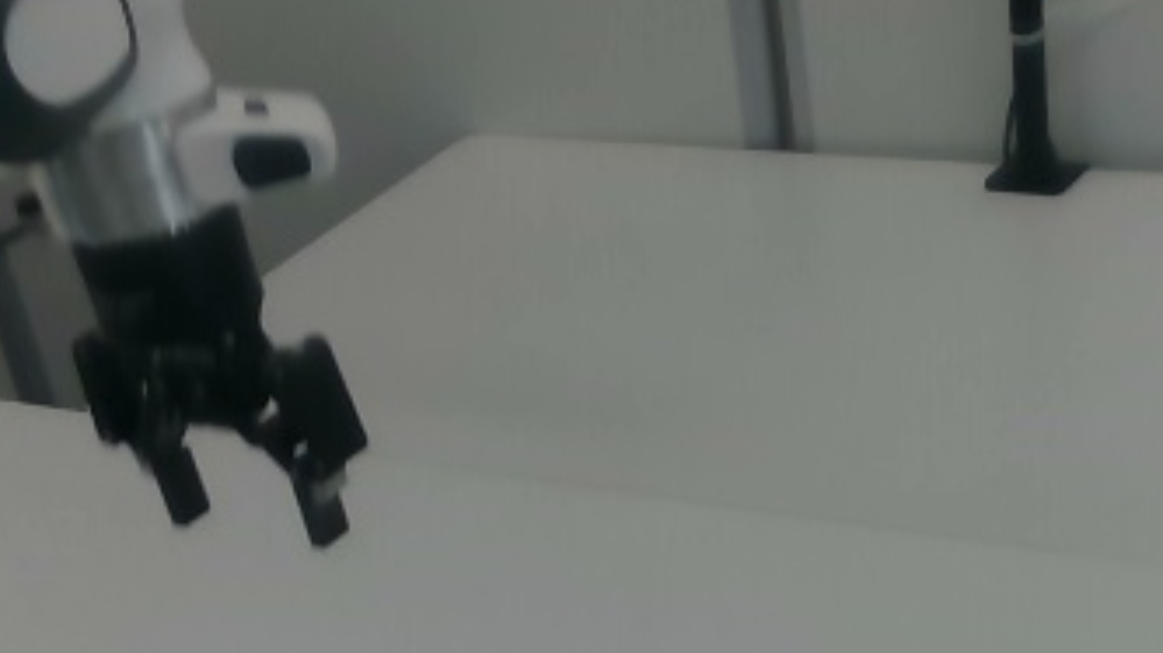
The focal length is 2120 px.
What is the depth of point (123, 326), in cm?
94.7
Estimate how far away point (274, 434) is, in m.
0.980
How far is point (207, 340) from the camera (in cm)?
96.3
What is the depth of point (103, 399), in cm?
102.7
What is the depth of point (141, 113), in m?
0.893
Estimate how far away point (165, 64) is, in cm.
89.8
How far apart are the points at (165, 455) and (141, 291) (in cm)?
12.5
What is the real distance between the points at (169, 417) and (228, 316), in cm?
9.1
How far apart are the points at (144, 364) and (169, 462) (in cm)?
6.2
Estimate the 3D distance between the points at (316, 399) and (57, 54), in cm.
20.0
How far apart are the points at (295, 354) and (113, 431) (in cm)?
13.8
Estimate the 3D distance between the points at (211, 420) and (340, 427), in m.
0.065
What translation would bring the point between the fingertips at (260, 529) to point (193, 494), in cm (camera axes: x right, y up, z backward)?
-3.7, 1.8, -1.9
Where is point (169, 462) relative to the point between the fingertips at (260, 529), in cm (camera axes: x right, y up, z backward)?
-4.5, 3.3, -0.2
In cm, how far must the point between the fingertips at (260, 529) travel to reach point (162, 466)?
5.7
